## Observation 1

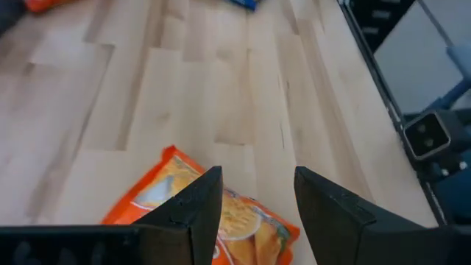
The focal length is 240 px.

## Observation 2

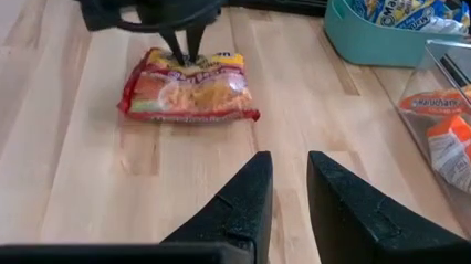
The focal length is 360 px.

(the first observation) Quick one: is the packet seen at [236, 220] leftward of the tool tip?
Yep
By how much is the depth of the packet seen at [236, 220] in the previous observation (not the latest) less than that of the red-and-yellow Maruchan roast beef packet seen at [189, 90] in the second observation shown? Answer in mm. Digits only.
192
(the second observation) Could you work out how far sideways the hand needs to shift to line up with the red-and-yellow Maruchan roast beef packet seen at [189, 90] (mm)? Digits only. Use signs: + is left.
85
